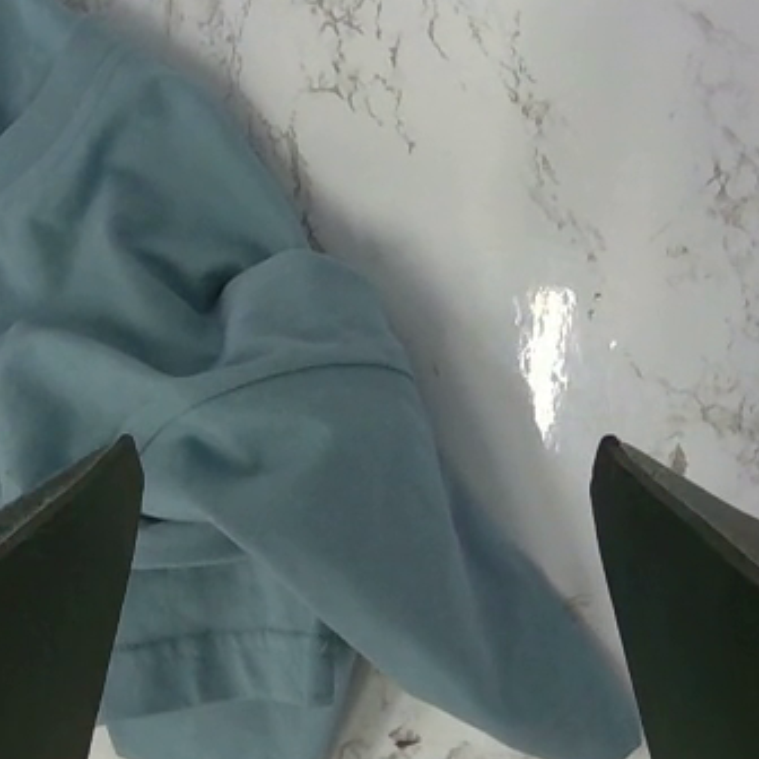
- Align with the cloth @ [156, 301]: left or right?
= left
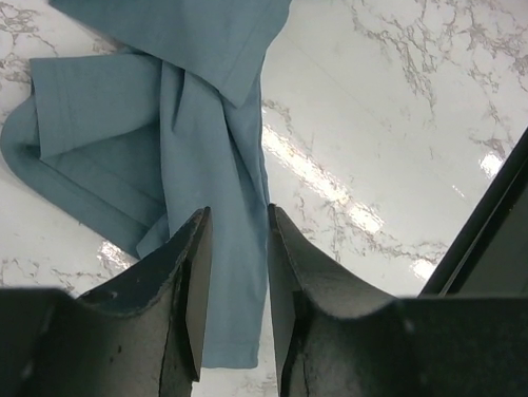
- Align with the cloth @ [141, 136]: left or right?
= left
